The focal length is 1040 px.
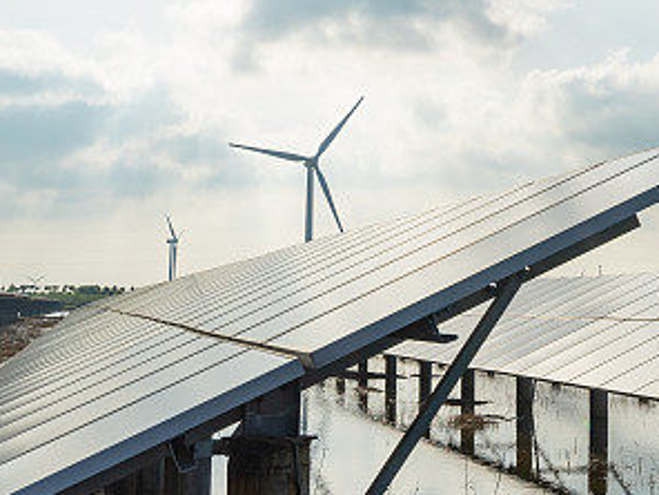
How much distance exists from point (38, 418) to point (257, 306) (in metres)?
2.47

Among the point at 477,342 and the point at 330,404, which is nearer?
the point at 477,342

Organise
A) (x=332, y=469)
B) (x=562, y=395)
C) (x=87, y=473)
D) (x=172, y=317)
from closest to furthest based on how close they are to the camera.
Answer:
(x=87, y=473)
(x=172, y=317)
(x=332, y=469)
(x=562, y=395)

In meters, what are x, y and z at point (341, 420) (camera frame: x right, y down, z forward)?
(0.45, 4.87, 29.94)

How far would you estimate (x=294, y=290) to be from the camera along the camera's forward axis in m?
9.48

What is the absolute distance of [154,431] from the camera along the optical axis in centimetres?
457

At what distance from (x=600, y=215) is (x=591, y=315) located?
2343cm

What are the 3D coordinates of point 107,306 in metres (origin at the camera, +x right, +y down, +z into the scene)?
(-6.74, 1.82, 34.16)

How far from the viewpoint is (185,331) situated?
1032cm

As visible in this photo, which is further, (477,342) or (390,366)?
(390,366)

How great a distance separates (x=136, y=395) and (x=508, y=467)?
15610mm

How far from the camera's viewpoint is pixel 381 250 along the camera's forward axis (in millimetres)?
10293

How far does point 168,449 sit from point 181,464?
12 centimetres

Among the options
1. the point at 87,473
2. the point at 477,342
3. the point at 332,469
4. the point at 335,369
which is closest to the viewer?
the point at 87,473

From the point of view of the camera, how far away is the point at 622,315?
26.6m

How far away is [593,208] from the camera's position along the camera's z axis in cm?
588

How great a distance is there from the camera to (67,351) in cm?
1759

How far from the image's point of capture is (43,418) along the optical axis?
23.9 ft

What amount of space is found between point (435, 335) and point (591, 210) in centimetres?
124

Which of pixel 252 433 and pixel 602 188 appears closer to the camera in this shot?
pixel 252 433

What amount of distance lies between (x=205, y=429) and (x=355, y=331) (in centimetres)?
82

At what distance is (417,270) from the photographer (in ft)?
21.5

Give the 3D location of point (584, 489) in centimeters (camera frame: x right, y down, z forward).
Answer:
(444, 421, 1781)
